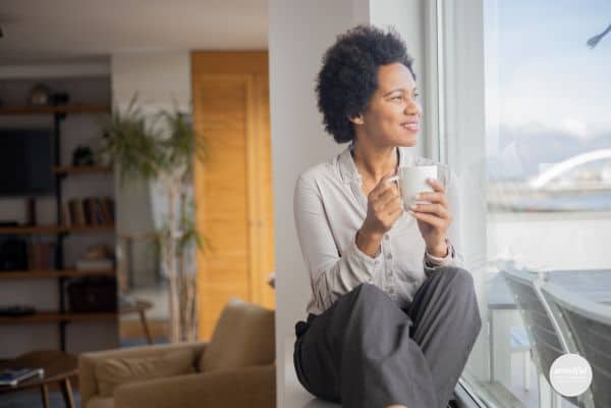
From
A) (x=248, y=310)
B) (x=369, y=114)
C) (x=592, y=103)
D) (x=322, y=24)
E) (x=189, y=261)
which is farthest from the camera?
(x=189, y=261)

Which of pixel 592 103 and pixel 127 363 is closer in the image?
pixel 592 103

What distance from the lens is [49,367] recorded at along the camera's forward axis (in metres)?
4.46

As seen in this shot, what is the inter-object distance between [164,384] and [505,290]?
191cm

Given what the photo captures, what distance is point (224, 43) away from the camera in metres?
6.07

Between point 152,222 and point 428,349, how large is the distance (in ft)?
16.0

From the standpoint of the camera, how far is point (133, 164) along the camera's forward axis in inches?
237

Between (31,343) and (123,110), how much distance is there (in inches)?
92.3

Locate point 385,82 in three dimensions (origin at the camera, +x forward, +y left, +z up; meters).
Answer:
(1.71, -0.18, 0.27)

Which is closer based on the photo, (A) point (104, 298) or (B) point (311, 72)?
(B) point (311, 72)

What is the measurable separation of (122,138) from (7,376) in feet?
7.59

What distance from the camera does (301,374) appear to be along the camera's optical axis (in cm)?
180

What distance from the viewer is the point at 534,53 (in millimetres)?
1457

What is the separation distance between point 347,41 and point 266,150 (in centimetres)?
465

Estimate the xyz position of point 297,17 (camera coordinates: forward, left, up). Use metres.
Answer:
(2.78, 0.03, 0.66)

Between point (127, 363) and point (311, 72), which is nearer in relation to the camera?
point (311, 72)

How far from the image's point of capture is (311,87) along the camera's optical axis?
2.81 metres

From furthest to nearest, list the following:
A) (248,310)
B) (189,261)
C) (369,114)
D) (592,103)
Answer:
1. (189,261)
2. (248,310)
3. (369,114)
4. (592,103)

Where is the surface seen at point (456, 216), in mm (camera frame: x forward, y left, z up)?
(1775, -345, -29)

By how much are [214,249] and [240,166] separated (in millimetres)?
710

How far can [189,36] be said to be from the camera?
19.0ft

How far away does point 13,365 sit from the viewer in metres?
4.54

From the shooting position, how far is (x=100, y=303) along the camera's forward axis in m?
6.62
